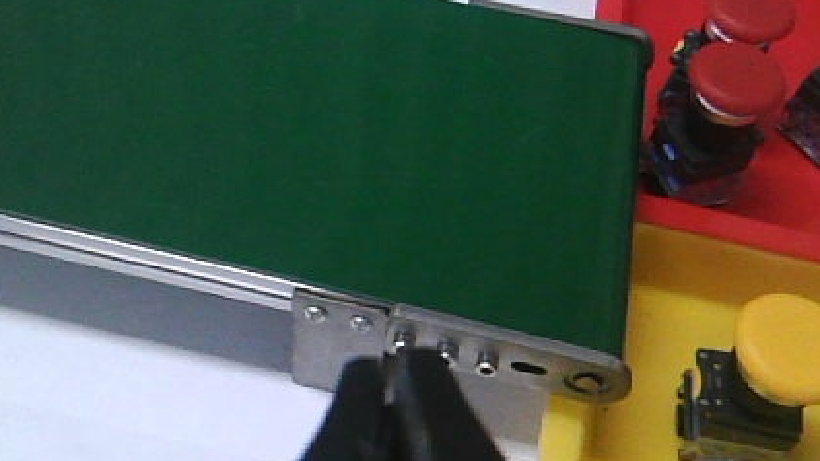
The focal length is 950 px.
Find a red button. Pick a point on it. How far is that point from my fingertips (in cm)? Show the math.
Where the fingertips would meet: at (409, 430), depth ≈ 11.7 cm
Red button: at (751, 10), depth ≈ 40.1 cm
Forward = object depth - fingertip depth = 40.1 - 11.7 = 28.4 cm
Right of the fingertips ≈ 15.0 cm
Down from the fingertips ≈ -9.7 cm
Total distance = sqrt(forward^2 + right^2 + down^2) = sqrt(28.4^2 + 15.0^2 + (-9.7)^2) = 33.6 cm
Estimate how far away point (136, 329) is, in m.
0.379
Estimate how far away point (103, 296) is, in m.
0.387
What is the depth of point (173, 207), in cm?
33.1
